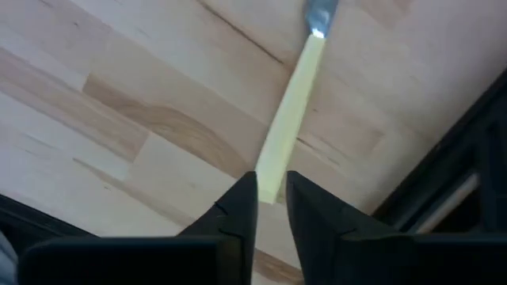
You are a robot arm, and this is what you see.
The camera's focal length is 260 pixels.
Operator: In pixel coordinates with the origin at the top-left and y increasing downward, which has the smaller y value: the blade located at x=322, y=16 or the pale-handled knife located at x=293, y=103?
Robot: the blade
Operator: If y increases upward from the bottom of the image, is the y of the blade located at x=322, y=16 minus the y of the pale-handled knife located at x=293, y=103 negative or positive?
Robot: positive
